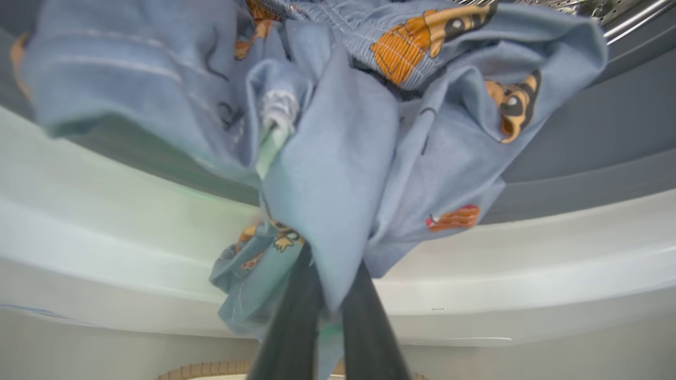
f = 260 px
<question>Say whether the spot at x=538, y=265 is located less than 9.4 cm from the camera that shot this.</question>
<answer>No.</answer>
